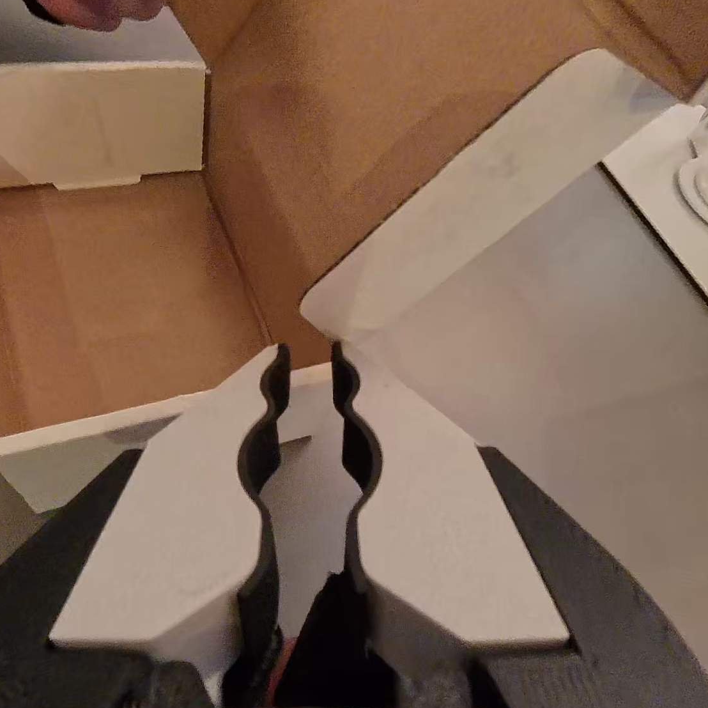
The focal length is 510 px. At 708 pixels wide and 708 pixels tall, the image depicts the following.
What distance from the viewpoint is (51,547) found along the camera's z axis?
0.07 m

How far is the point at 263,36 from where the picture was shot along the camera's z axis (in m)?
0.19

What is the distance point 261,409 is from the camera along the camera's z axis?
102 millimetres

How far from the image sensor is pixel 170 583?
0.07 metres

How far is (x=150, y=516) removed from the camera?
0.08 metres

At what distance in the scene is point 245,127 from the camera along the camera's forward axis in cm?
20.5

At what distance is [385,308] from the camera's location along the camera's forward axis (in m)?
0.14

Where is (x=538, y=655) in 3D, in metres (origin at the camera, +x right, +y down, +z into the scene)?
(0.022, 0.037, 0.061)

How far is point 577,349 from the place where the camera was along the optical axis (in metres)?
0.28

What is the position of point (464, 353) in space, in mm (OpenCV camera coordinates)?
(51, 2, 255)
